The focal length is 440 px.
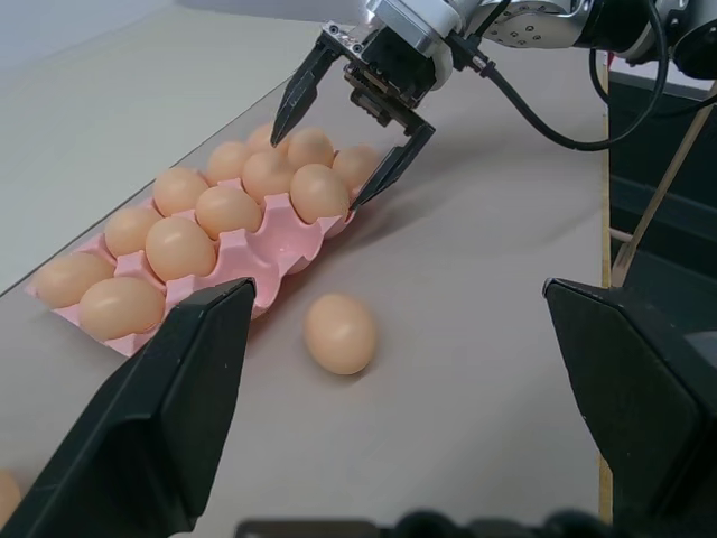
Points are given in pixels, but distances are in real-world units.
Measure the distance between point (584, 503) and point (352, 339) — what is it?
0.419ft

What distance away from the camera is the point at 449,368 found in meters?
0.24

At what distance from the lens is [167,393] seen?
0.06 metres

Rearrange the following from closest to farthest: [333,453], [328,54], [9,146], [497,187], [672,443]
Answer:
[672,443]
[333,453]
[328,54]
[497,187]
[9,146]

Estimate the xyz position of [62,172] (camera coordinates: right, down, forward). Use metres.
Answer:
(-0.279, -0.094, 0.410)

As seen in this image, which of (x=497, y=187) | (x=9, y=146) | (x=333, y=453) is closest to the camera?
(x=333, y=453)

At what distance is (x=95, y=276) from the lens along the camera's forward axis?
10.10 inches

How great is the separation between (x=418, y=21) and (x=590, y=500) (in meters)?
0.25

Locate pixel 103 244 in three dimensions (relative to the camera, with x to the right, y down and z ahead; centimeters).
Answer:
(-16.4, -1.8, 28.1)

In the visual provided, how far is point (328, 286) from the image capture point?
29.2 cm

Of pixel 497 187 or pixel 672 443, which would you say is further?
pixel 497 187

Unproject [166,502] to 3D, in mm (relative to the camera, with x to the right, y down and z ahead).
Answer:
(-29, 34, 65)

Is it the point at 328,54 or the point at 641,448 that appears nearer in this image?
the point at 641,448

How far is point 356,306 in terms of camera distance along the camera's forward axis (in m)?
0.24

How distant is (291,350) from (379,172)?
131 millimetres

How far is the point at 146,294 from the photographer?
0.24m

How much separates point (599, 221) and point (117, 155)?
438 millimetres

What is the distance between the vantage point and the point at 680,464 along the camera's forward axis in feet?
0.20

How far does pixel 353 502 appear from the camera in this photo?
0.641 ft

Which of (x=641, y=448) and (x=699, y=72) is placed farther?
(x=699, y=72)

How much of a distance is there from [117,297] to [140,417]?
0.20m

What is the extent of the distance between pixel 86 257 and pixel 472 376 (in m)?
0.23

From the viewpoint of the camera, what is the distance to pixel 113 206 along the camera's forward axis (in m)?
0.36
